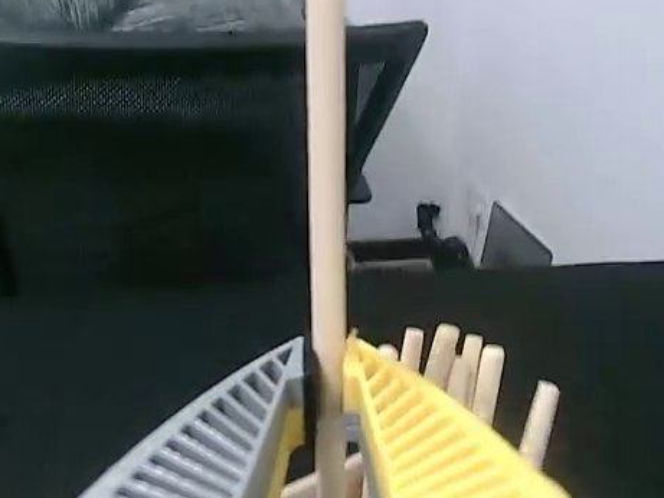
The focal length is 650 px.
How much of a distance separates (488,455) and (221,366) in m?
0.363

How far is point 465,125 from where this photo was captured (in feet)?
5.450

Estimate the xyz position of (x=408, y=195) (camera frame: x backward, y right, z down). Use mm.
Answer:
(-1855, 218, -154)

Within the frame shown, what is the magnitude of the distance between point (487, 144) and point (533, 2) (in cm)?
34.9

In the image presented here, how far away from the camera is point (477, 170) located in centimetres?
161.7

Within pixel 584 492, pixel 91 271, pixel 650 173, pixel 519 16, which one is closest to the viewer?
pixel 584 492

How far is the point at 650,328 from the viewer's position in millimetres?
491

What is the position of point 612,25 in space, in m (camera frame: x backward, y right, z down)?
(-1.084, 0.472, -0.376)

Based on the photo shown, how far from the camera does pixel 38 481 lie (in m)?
0.354

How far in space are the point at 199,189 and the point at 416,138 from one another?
1.252 meters

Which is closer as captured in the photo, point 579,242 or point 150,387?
point 150,387

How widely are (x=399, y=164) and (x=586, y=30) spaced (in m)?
0.732

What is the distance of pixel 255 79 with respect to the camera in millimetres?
562

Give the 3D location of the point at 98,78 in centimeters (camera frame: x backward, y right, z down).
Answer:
(-51.1, -18.1, -13.2)

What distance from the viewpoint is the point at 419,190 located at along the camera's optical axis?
184.3cm

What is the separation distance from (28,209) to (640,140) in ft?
2.956

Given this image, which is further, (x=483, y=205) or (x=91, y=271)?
(x=483, y=205)

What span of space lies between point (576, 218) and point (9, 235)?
98.2cm

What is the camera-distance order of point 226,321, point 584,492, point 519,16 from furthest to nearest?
point 519,16
point 226,321
point 584,492

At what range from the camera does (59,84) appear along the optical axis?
50.6cm

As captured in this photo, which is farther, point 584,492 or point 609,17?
point 609,17

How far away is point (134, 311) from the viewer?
0.488 metres

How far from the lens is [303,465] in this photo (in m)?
0.360
